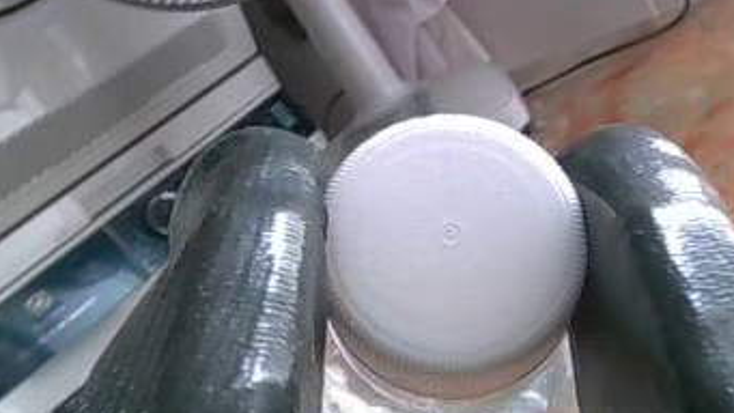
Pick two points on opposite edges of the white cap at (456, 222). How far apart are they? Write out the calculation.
Actual size ~ 2.8 cm
Endpoints: (456, 117), (456, 394)
Size in the image = 394 - 117 = 277 px
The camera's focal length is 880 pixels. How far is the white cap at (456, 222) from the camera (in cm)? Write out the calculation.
Distance from the camera = focal length * actual size / size in the image = 880 * 2.8 / 277 = 8.9 cm
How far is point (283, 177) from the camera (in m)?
0.087
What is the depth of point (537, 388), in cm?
10.2
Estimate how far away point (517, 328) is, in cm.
8.5
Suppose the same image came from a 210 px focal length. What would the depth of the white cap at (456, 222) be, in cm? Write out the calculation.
Distance from the camera = focal length * actual size / size in the image = 210 * 2.8 / 277 = 2.1 cm
